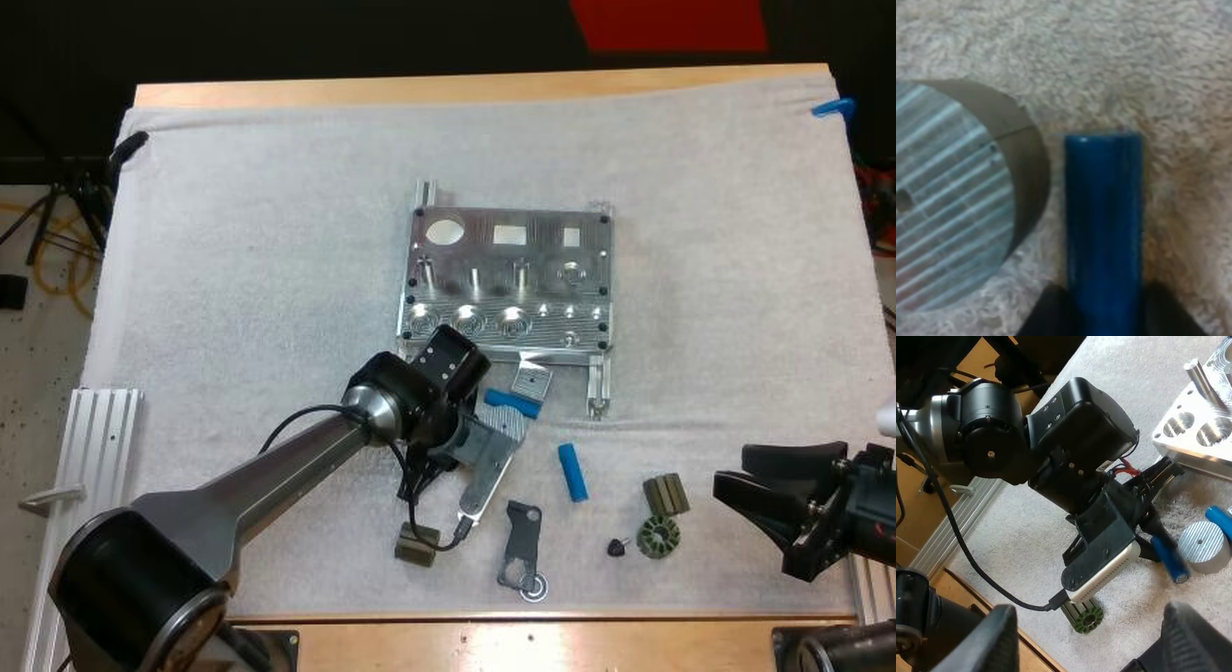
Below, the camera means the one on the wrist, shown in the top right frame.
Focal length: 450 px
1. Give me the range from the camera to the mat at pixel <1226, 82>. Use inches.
about 4.1 inches
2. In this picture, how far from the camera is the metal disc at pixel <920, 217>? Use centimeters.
about 9.6 centimeters
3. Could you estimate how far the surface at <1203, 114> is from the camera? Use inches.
about 4.2 inches
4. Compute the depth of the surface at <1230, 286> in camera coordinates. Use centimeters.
about 11.3 centimeters
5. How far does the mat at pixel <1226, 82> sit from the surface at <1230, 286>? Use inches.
about 2.0 inches
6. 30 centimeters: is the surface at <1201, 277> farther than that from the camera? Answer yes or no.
no
